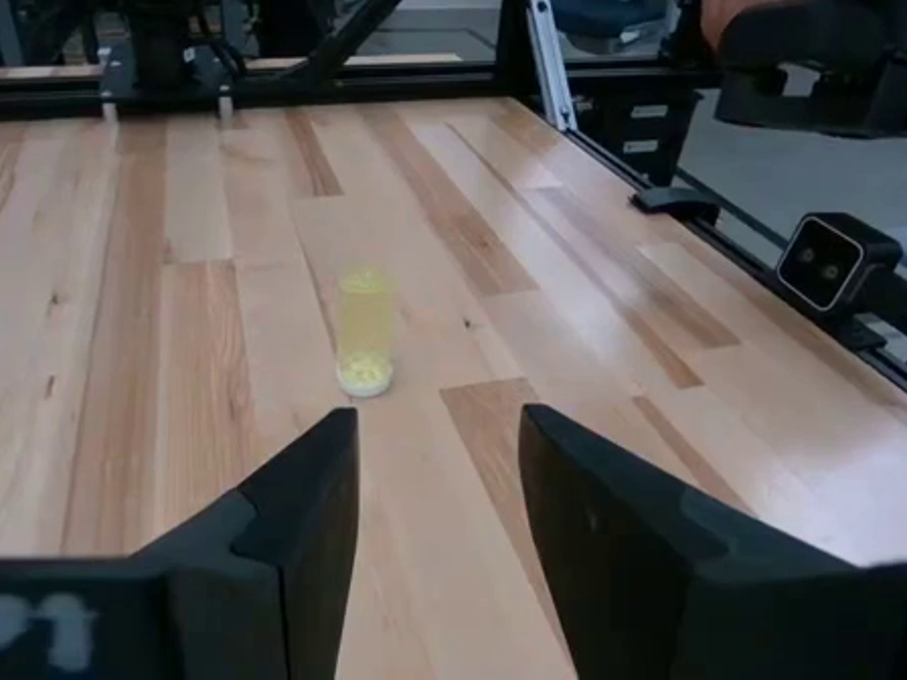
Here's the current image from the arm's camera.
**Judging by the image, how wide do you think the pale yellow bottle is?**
0.024 m

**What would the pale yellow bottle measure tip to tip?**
0.062 m

